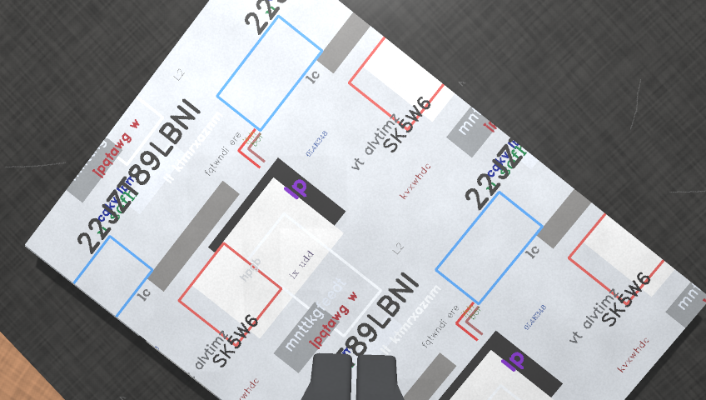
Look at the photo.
[request] Say the depth of the spot at 241,217.
[reply] ~22.6 cm
[request] How much distance separates the camera from the book at pixel 350,227?
[reply] ~22.5 cm
[request] Is the gap between the camera and the spot at 689,177 smaller than 40 cm? Write 1 for yes and 0 for no.
[reply] 1
